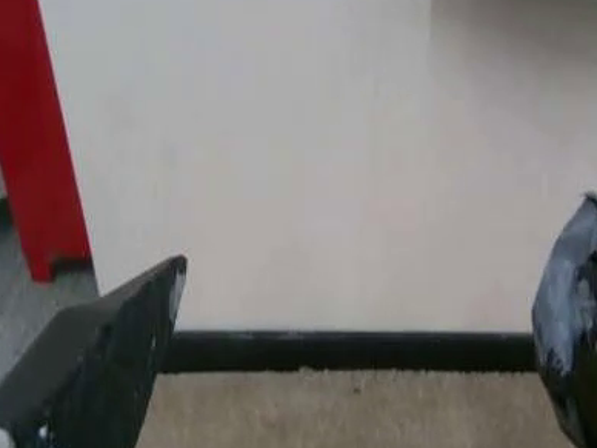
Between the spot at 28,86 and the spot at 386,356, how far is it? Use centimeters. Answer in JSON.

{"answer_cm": 55.6}

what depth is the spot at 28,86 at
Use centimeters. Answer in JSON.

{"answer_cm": 69.6}

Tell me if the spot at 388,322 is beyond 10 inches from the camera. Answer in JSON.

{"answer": true}

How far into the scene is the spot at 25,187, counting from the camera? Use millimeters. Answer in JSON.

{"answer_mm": 761}

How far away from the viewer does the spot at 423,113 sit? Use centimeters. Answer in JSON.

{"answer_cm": 55.8}

